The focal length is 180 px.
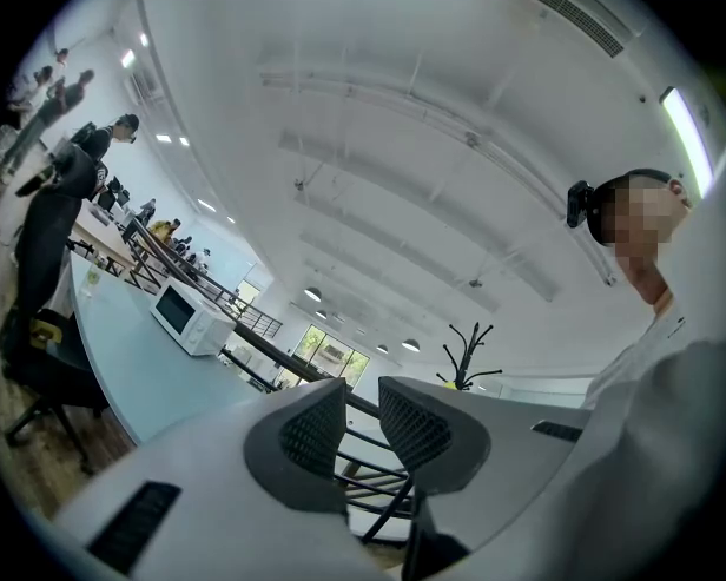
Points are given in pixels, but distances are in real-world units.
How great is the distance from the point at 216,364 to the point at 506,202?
3280 millimetres

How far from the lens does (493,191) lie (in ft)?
5.869

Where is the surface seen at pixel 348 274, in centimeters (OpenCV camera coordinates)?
(-47.6, -53.6, 570.1)

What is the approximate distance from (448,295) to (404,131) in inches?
140.30

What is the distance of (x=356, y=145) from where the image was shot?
217.6cm

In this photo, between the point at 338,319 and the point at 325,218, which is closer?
the point at 325,218

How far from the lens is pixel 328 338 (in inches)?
316.28

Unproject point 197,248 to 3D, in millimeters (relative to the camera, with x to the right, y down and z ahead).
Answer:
(-6342, -1648, 5231)

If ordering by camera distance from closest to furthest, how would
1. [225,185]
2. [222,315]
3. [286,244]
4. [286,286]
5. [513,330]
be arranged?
[222,315] < [225,185] < [513,330] < [286,244] < [286,286]

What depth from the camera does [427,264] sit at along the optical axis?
3733 mm

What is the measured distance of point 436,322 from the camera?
5308 mm

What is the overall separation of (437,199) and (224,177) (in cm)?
329.4

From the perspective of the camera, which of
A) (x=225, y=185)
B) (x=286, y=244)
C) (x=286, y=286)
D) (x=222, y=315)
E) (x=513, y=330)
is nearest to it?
(x=222, y=315)

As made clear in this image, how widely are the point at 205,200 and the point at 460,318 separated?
934.1 centimetres

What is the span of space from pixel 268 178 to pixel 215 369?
3.583m

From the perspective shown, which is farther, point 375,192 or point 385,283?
point 385,283

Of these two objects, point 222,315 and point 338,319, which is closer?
point 222,315

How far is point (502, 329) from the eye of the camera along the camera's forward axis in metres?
3.922

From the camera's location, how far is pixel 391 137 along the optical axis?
1855 millimetres

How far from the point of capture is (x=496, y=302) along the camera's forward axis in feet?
11.322

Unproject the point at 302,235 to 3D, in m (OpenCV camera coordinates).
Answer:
(-1.845, -1.696, 5.122)

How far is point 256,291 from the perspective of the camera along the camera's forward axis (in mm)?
5673

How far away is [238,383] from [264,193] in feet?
11.953
